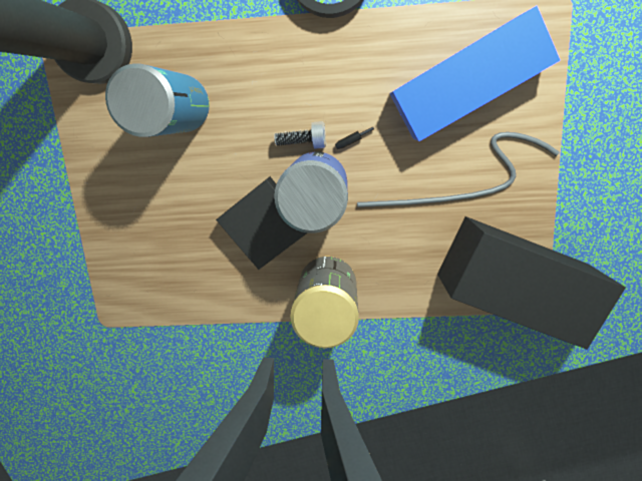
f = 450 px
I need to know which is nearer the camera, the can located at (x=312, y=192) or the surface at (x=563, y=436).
The can located at (x=312, y=192).

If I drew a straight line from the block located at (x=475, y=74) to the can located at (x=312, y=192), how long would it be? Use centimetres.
21.3 centimetres.

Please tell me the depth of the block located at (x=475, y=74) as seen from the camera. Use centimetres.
47.1 centimetres.

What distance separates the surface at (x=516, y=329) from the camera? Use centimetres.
59.6 centimetres.

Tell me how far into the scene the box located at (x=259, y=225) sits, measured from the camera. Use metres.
0.543 metres.

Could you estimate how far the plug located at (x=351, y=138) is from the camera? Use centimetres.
52.8 centimetres.

